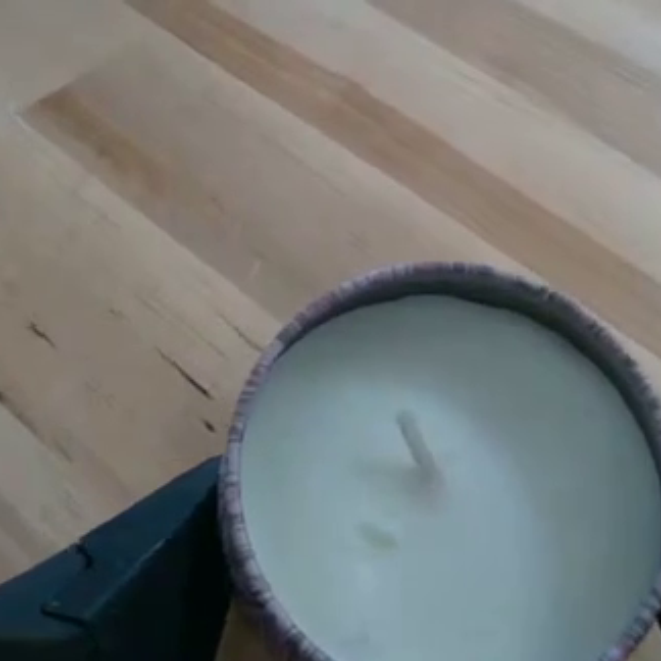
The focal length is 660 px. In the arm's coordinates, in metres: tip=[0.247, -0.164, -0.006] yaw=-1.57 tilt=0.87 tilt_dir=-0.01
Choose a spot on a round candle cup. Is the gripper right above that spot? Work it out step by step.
Round candle cup: pixel (453, 492)
Going straight down, the gripper lands at: (446, 480)
Offset right in the image ~ -0.001 m
Offset up in the image ~ -0.010 m
Image right, in the arm's axes = (cos(yaw), sin(yaw)) = (cos(-1.57), sin(-1.57)) = (0.001, -1.000)
Image up, in the arm's axes = (-sin(yaw), cos(yaw)) = (1.000, 0.001)
Move = offset right * image right + offset up * image up = -0.001 * (0.001, -1.000) + (-0.010) * (1.000, 0.001) = (-0.010, 0.001) m
New position = tip + move = (0.247, -0.164) + (-0.010, 0.001) = (0.237, -0.163) m
Distance to move = sqrt((-0.010)**2 + 0.001**2) = 0.010 m
Lined up (within 0.02 m)? 0.010 < 0.02, so yes
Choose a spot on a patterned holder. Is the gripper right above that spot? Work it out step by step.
Patterned holder: pixel (472, 282)
Going straight down, the gripper lands at: (446, 480)
Offset right in the image ~ 0.002 m
Offset up in the image ~ 0.019 m
Image right, in the arm's axes = (cos(yaw), sin(yaw)) = (cos(-1.57), sin(-1.57)) = (0.001, -1.000)
Image up, in the arm's axes = (-sin(yaw), cos(yaw)) = (1.000, 0.001)
Move = offset right * image right + offset up * image up = 0.002 * (0.001, -1.000) + 0.019 * (1.000, 0.001) = (0.019, -0.002) m
New position = tip + move = (0.247, -0.164) + (0.019, -0.002) = (0.266, -0.166) m
Distance to move = sqrt(0.019**2 + (-0.002)**2) = 0.019 m
Lined up (within 0.02 m)? 0.019 < 0.02, so yes
